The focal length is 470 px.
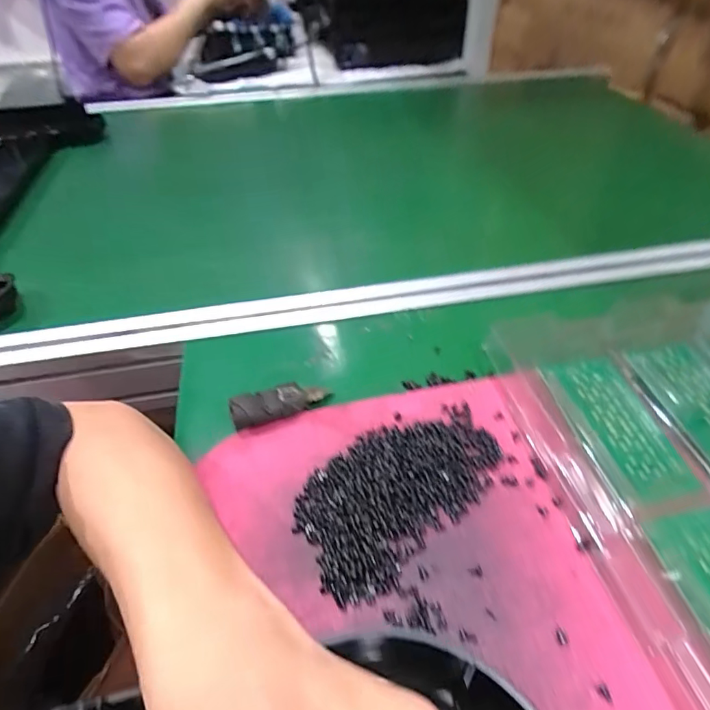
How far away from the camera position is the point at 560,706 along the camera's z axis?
210 mm

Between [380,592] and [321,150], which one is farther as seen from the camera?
[321,150]

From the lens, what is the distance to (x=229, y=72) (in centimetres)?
87.8

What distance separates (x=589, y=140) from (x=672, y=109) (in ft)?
0.547

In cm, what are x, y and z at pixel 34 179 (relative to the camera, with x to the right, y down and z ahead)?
(-53.0, -29.1, 78.2)

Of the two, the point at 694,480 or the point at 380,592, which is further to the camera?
the point at 694,480

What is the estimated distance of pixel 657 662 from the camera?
21.9cm

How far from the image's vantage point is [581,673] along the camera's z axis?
21.9 centimetres

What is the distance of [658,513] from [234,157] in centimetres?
102.8

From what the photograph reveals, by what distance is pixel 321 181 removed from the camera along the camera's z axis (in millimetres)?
1140

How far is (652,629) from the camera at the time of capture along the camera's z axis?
227 millimetres

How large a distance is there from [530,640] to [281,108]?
89.8 centimetres

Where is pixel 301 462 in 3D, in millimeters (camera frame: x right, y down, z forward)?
(-34, 68, 297)

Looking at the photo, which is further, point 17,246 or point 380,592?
point 17,246

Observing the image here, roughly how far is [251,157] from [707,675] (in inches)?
42.91

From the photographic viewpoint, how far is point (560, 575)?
0.827 feet

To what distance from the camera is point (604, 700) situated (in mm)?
212

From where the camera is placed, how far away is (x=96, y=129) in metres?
0.746

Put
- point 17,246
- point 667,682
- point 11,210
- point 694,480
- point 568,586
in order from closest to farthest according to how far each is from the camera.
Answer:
point 667,682 < point 568,586 < point 694,480 < point 11,210 < point 17,246

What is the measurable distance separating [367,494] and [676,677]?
16.4cm

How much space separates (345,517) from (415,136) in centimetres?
95.0

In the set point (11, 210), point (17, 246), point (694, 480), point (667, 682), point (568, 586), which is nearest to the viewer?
point (667, 682)

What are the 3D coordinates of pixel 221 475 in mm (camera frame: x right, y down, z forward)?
(-84, 76, 297)
